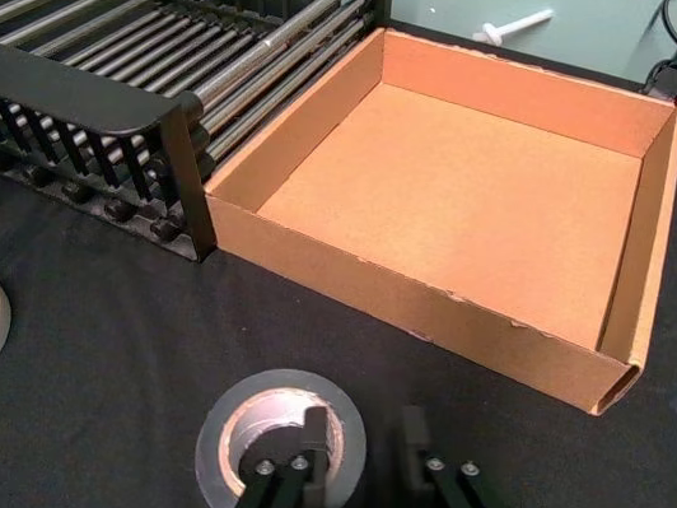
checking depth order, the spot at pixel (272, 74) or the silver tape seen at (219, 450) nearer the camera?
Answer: silver tape seen at (219, 450)
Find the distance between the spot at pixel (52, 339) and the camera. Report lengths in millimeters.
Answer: 228
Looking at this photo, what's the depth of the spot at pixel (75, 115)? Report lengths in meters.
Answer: 0.194
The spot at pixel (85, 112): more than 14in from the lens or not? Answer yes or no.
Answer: no
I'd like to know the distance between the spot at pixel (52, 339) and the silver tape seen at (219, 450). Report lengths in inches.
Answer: 4.1
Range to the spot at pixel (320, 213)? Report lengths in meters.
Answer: 0.283
